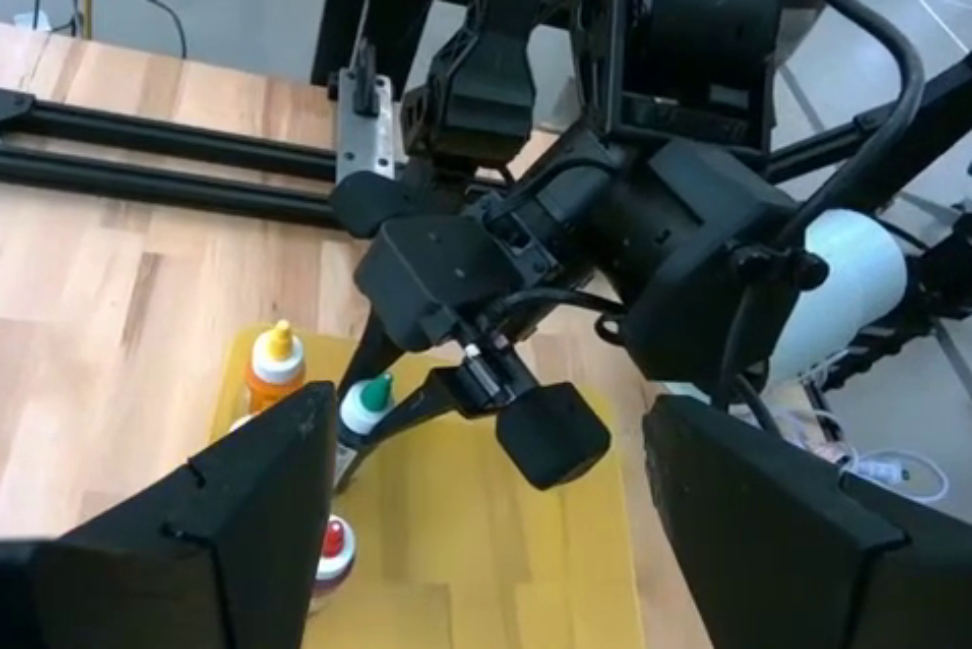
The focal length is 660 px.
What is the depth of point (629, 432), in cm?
52.3
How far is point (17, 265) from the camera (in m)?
0.449
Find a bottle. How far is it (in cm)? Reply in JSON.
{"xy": [277, 365], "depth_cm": 35.6}
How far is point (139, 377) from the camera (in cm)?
42.9
